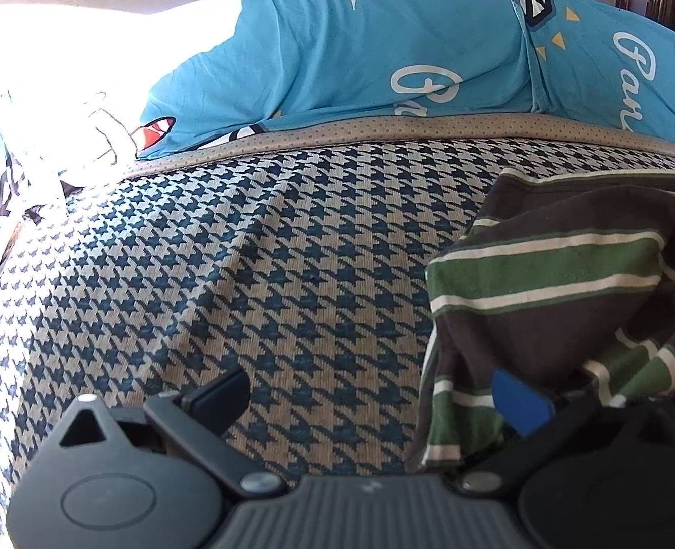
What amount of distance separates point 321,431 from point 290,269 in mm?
118

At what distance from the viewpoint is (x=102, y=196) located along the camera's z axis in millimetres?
360

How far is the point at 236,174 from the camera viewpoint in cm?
34.5

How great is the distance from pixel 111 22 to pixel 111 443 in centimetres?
93.4

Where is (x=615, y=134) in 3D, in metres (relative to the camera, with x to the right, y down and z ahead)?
(0.338, -0.178, 0.343)

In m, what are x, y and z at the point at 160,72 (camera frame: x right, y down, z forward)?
(-0.213, -0.236, 0.356)

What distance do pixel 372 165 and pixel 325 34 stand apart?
158mm

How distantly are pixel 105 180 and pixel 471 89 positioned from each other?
0.44 meters

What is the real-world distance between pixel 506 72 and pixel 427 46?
0.09m

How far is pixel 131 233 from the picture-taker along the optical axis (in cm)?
30.3

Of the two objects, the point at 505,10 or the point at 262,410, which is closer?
the point at 262,410

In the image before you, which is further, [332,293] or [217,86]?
[217,86]

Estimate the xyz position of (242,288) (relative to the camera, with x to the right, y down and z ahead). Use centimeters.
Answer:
(-6.7, 1.0, 25.7)

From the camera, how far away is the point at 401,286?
0.25 meters

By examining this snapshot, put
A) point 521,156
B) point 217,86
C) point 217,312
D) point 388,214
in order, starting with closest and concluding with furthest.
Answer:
point 217,312
point 388,214
point 521,156
point 217,86

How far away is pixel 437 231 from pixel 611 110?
0.33 m

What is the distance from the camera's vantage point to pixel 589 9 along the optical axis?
0.947ft

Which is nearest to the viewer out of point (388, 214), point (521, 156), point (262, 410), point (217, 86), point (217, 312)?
point (262, 410)

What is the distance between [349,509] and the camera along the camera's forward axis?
0.05 m

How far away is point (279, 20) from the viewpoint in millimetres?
326

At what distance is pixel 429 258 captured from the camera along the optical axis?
0.26m

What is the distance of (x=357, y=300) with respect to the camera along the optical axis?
243mm

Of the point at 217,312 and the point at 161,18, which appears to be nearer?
the point at 217,312
